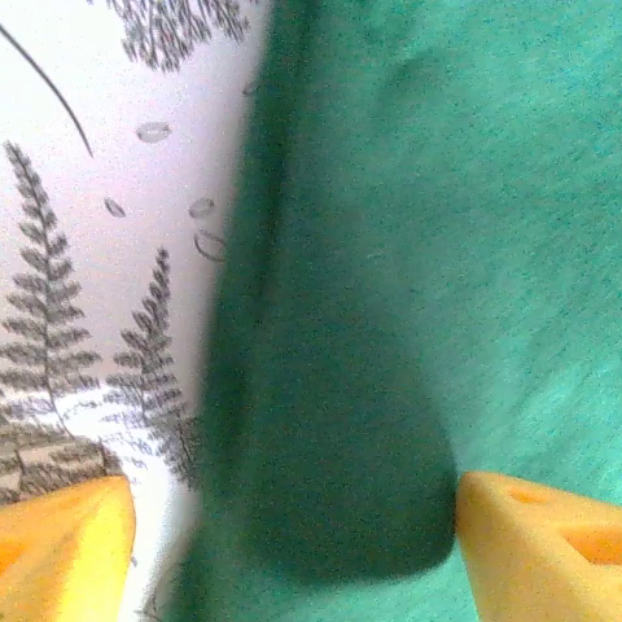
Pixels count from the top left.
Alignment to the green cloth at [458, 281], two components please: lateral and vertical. Right by 0.036 meters, then up by 0.030 meters.
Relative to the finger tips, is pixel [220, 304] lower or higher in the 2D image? Higher.
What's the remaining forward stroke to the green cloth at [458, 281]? 0.033 meters.
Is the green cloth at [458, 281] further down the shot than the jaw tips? No.
